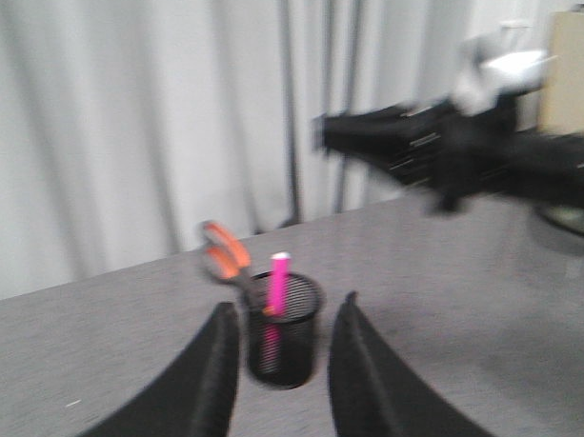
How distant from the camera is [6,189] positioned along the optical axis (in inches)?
22.09

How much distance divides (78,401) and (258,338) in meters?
0.189

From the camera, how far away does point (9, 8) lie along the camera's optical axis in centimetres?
49.5

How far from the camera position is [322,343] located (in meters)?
0.579

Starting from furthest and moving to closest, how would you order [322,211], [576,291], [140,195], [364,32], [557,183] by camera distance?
[322,211] > [364,32] > [576,291] > [140,195] > [557,183]

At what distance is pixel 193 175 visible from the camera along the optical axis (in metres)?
0.685

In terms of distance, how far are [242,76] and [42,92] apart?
269mm

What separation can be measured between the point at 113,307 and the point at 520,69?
529mm

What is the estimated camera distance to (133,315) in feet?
1.964

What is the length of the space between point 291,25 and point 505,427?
579 millimetres

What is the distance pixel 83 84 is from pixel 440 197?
447 mm

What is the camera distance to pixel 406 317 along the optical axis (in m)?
0.634

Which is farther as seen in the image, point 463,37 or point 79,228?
point 463,37

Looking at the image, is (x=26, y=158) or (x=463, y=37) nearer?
(x=26, y=158)

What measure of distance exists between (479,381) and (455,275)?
0.698ft

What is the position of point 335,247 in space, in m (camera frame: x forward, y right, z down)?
(0.783, 0.073, 0.047)

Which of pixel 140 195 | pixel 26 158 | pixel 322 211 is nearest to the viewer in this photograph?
pixel 26 158

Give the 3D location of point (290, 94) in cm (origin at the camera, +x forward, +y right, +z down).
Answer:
(75.2, -0.3, -20.0)

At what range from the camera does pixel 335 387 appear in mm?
105

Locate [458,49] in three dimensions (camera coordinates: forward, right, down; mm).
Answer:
(932, 331, -335)

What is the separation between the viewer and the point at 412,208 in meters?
0.933

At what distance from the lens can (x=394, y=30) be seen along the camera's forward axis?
828 millimetres

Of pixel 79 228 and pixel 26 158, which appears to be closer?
pixel 26 158
